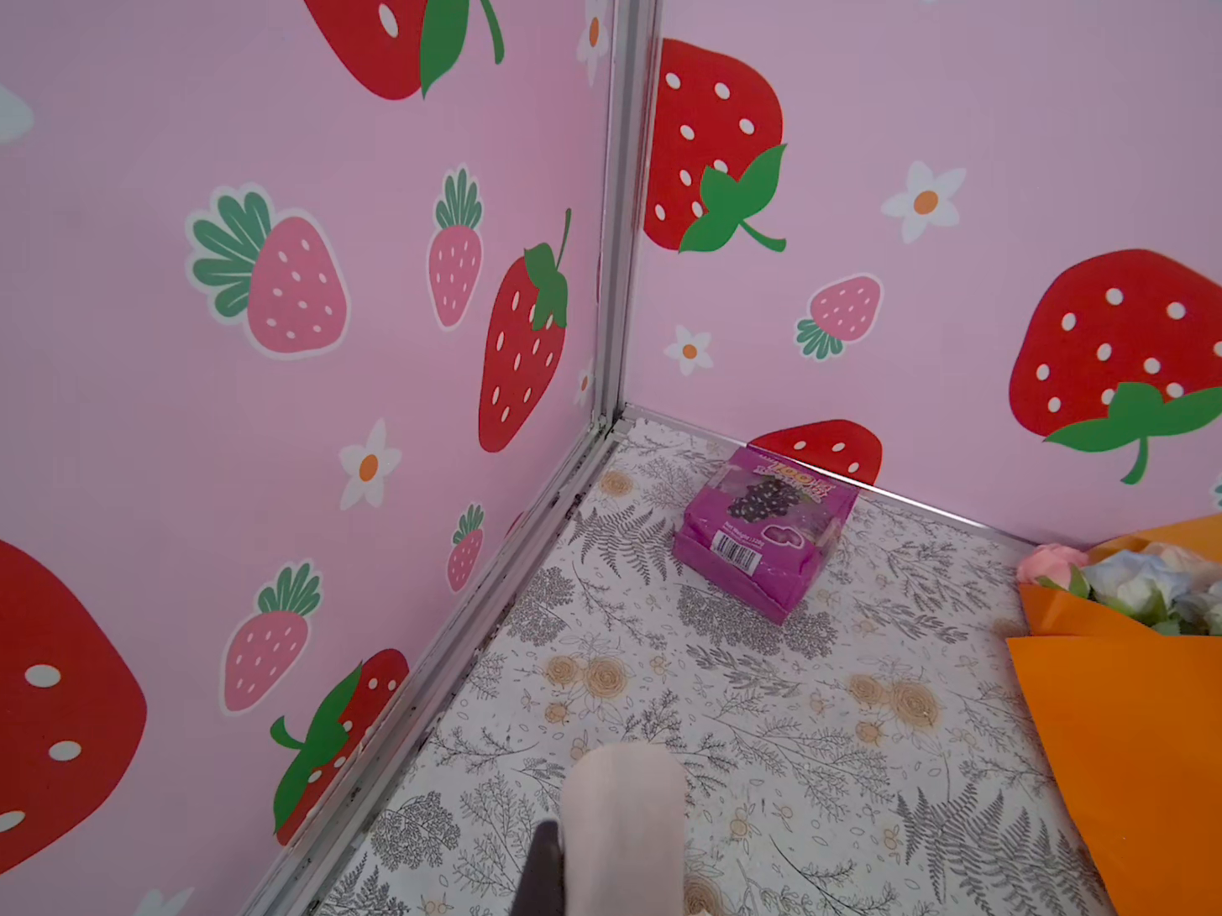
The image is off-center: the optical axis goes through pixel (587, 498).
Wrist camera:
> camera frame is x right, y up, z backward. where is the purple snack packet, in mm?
(181, -8, -540)
